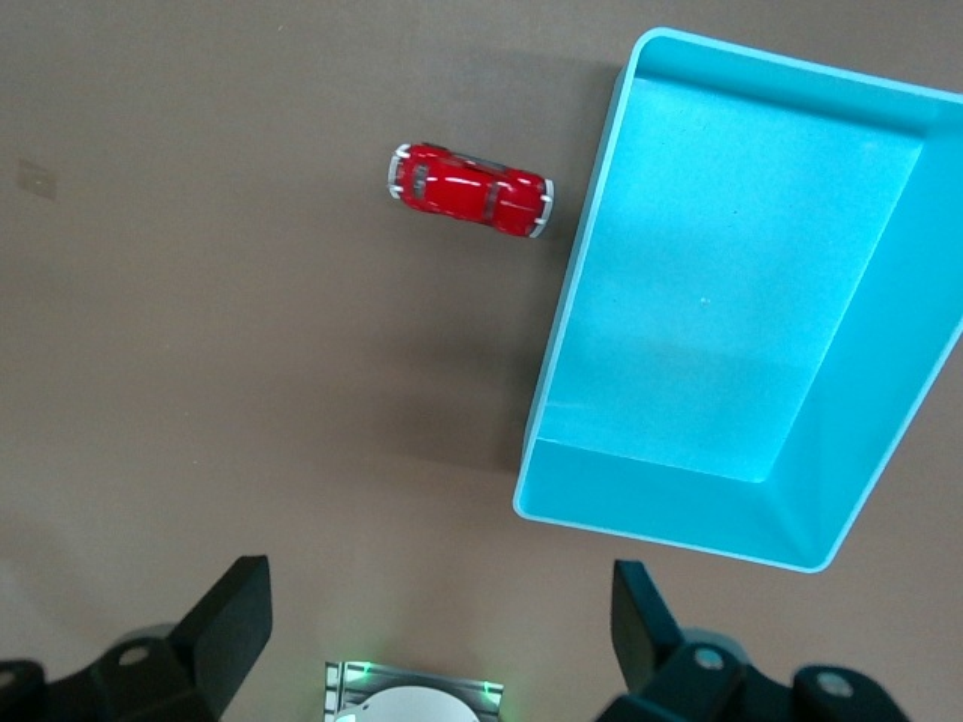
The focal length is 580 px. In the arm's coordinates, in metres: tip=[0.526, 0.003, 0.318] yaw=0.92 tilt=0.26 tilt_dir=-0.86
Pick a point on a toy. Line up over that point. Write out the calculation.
Toy: pixel (471, 193)
Going straight down, the gripper lands at: (489, 290)
Gap right in the image ~ -0.009 m
Gap up in the image ~ 0.078 m
Image right, in the arm's axes = (cos(yaw), sin(yaw)) = (cos(0.92), sin(0.92)) = (0.606, 0.796)
Image up, in the arm's axes = (-sin(yaw), cos(yaw)) = (-0.796, 0.606)
Move = gap right * image right + gap up * image up = -0.009 * (0.606, 0.796) + 0.078 * (-0.796, 0.606) = (-0.068, 0.040) m
Goal = tip + move = (0.526, 0.003) + (-0.068, 0.040) = (0.458, 0.043) m
Distance to move = sqrt((-0.068)**2 + 0.040**2) = 0.079 m
Lined up before the move (within 0.02 m)? 0.079 >= 0.02, so no
